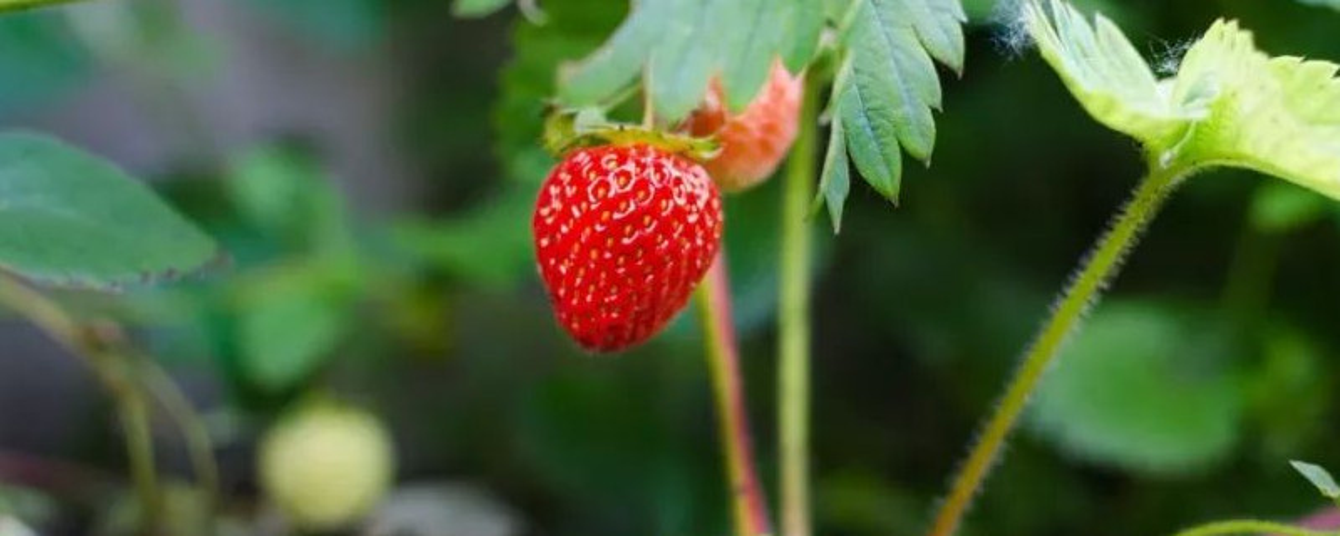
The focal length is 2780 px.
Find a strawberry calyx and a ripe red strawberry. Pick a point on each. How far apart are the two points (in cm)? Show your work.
Strawberry calyx: at (617, 134), depth ~ 29.1 cm
Ripe red strawberry: at (623, 240), depth ~ 28.8 cm
Difference in the image plane ~ 1.1 cm
Depth difference = 29.1 - 28.8 = 0.3 cm
Total distance = sqrt(difference in the image plane**2 + depth difference**2) = sqrt(1.1**2 + 0.3**2) = 1.1 cm
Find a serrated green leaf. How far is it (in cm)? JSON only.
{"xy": [1141, 392], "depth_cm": 42.8}
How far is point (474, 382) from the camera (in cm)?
53.9
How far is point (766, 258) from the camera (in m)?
0.433
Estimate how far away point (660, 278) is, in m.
0.287
